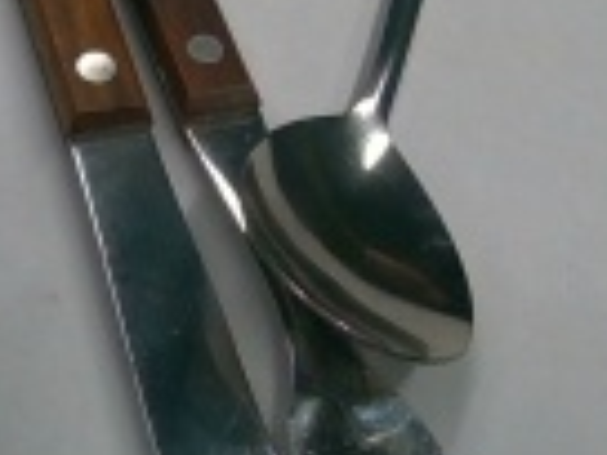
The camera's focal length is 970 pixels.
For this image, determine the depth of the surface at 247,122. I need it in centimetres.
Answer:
14.8 centimetres
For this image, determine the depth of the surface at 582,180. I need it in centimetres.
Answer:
17.0 centimetres
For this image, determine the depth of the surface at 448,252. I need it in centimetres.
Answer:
14.1 centimetres
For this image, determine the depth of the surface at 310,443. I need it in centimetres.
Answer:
12.8 centimetres
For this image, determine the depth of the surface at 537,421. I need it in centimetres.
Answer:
14.4 centimetres
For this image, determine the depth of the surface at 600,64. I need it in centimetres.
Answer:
18.6 centimetres
